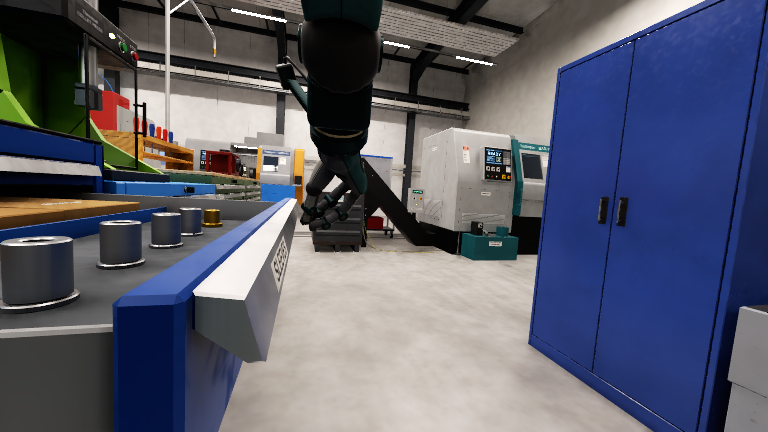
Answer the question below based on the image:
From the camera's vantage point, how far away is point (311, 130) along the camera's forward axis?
0.31 metres

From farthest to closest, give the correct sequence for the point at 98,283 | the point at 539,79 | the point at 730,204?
the point at 539,79 > the point at 730,204 > the point at 98,283

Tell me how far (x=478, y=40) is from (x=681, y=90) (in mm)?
9792

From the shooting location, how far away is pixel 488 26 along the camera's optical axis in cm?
1005.5

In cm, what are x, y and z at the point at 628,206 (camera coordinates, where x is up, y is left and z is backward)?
(5.1, -132.3, -155.9)

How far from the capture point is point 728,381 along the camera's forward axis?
124.1 cm

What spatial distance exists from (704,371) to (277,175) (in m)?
9.82

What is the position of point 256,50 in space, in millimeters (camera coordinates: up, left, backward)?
(6380, 4915, -11105)

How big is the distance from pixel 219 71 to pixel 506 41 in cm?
1004.1

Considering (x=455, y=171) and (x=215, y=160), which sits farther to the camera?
(x=455, y=171)

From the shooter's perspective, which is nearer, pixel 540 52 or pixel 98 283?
pixel 98 283

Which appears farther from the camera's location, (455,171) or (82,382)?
(455,171)

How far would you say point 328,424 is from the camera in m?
1.33

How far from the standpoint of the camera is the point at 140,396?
74mm

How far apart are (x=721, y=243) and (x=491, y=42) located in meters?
10.43

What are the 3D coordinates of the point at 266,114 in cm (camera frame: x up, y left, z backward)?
(402.2, 465.6, -1141.5)

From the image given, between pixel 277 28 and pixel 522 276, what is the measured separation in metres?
10.76

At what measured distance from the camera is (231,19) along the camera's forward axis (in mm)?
10449

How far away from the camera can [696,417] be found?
49.71 inches

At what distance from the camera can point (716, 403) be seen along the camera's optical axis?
1.23 m

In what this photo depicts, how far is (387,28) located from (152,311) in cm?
1084.5

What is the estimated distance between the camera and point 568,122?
1.94 metres

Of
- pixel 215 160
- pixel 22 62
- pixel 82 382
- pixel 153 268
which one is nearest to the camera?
pixel 82 382
